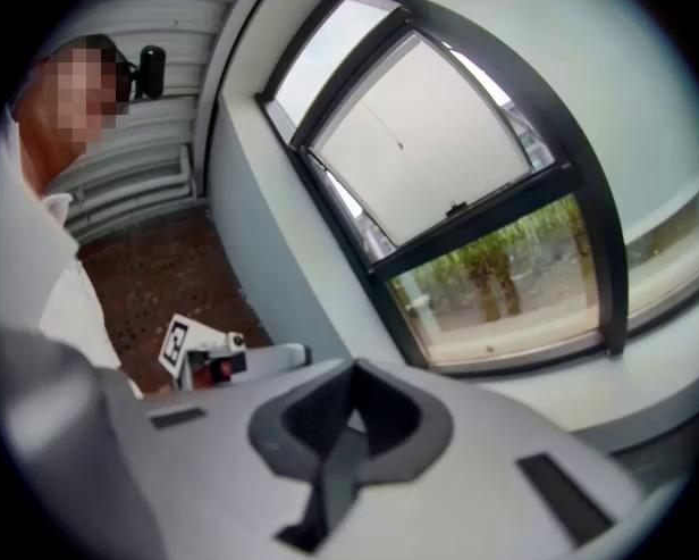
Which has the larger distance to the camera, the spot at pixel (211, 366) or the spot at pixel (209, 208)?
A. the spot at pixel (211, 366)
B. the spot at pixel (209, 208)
B
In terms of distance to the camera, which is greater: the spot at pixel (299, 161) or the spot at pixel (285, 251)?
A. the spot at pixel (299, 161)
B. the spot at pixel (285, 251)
A
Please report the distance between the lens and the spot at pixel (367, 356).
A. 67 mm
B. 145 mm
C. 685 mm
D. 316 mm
C
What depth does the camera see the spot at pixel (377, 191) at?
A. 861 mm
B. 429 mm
A
